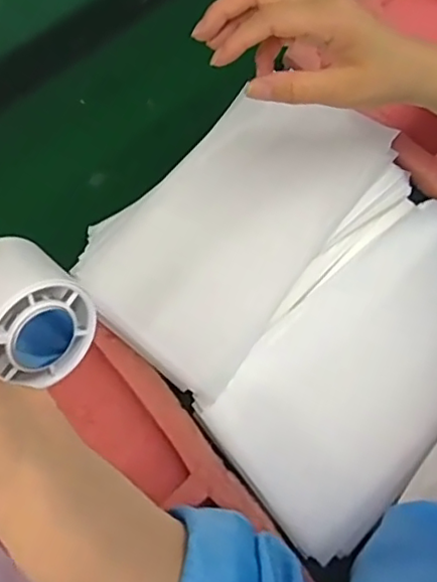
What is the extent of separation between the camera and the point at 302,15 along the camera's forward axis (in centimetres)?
31.9

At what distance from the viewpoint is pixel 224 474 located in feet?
1.436

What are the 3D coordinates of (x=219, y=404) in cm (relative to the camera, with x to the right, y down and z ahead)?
(0.0, 7.1, 43.9)

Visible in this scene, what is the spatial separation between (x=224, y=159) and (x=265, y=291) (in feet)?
0.346

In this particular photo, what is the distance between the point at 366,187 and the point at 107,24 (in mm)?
302

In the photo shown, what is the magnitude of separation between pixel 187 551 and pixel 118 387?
0.518 feet

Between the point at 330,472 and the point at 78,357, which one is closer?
the point at 78,357

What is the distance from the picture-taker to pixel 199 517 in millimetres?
361

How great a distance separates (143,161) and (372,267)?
0.216 m

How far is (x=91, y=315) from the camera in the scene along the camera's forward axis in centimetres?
29.4

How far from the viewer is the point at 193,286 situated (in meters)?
0.455

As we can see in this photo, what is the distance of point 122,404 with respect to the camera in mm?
463

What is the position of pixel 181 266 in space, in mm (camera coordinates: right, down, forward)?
(-28, -21, 456)

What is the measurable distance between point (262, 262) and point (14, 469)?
0.257m

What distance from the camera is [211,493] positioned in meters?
0.436

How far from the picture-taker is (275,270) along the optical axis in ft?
1.522

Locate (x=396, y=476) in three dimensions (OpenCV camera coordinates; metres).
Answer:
(0.113, 0.111, 0.431)

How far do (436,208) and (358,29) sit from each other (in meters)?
0.188

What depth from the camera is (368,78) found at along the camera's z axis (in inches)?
13.38
